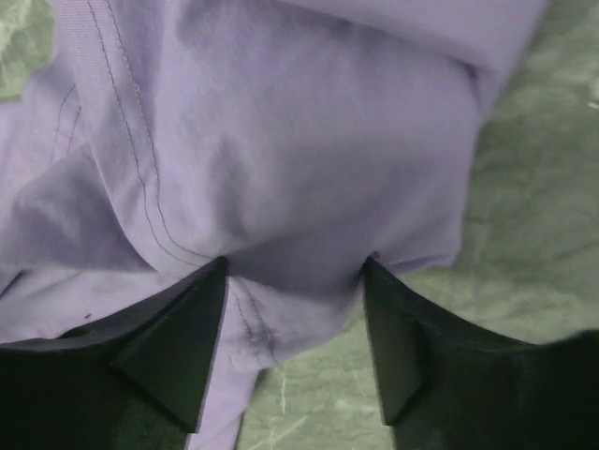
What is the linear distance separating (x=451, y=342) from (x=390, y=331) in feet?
0.104

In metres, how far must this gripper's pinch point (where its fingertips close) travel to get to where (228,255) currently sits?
0.027

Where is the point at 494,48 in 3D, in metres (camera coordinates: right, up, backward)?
(0.055, 0.051, -0.107)

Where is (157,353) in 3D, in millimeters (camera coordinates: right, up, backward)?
(-33, -29, -82)

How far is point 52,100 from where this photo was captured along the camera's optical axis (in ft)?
0.519

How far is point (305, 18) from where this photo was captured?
0.361ft

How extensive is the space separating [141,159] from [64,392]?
102 millimetres

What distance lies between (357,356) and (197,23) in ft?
0.525

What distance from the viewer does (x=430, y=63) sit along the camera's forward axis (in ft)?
0.370

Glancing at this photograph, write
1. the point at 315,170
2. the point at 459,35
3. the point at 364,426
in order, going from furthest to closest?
the point at 364,426
the point at 315,170
the point at 459,35

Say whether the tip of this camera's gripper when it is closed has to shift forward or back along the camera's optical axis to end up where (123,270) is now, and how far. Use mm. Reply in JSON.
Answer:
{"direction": "forward", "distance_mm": 21}

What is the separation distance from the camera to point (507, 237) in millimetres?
139

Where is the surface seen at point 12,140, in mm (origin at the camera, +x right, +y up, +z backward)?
(-140, 40, -173)

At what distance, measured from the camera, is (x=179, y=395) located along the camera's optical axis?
0.310 ft

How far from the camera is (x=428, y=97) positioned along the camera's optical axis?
0.379 feet

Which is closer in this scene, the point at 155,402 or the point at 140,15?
the point at 155,402

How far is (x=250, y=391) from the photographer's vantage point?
21.2 centimetres

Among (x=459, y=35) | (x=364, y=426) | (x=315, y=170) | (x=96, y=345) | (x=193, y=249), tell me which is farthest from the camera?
(x=364, y=426)

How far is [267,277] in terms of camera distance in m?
0.150

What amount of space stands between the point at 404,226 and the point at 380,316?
0.131 feet

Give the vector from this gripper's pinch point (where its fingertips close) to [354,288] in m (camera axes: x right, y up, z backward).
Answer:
(0.025, -0.008, -0.003)

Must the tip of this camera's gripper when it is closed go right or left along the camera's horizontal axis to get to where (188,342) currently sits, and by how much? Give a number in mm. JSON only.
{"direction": "left", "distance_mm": 28}

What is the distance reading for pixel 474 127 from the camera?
0.119m

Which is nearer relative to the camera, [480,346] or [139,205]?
[480,346]

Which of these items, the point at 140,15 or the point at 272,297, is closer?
the point at 140,15

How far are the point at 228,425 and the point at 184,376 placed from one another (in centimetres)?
15.8

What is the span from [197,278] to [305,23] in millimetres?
86
